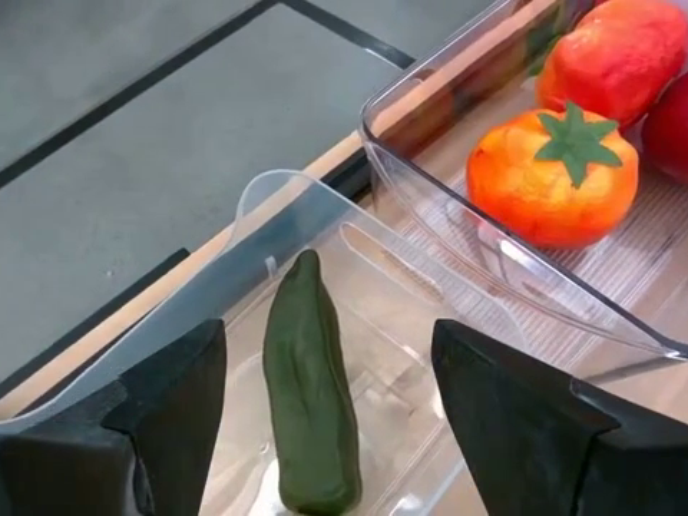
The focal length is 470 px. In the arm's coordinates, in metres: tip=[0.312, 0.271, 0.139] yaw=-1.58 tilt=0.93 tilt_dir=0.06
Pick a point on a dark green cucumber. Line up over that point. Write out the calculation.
Dark green cucumber: pixel (313, 413)
Going straight down, the gripper lands at: (334, 442)
Gap right in the picture ≈ -0.009 m
Gap up in the picture ≈ 0.013 m
Picture right, in the arm's axes = (cos(yaw), sin(yaw)) = (cos(-1.58), sin(-1.58)) = (-0.009, -1.000)
Picture up, in the arm's axes = (-sin(yaw), cos(yaw)) = (1.000, -0.009)
Move = gap right · picture right + gap up · picture up = -0.009 · (-0.009, -1.000) + 0.013 · (1.000, -0.009) = (0.013, 0.009) m
Goal = tip + move = (0.312, 0.271) + (0.013, 0.009) = (0.325, 0.280) m
Length of the move = √(0.013² + 0.009²) = 0.016 m
Lined up before the move (within 0.02 m)? 0.016 < 0.02, so yes
